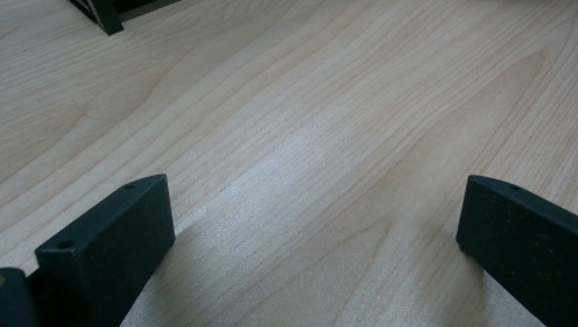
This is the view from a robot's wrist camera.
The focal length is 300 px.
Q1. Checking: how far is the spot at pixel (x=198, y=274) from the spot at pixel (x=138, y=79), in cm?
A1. ~8.6 centimetres.

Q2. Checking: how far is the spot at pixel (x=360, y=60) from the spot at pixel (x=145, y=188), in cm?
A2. ~10.7 centimetres.

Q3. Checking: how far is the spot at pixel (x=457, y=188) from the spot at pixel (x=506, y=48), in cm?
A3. ~9.7 centimetres.

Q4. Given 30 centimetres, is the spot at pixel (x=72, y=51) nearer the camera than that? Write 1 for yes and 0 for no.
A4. 1

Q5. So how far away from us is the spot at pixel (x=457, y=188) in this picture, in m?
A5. ~0.097 metres.

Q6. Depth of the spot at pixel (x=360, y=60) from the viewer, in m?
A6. ~0.134 metres.

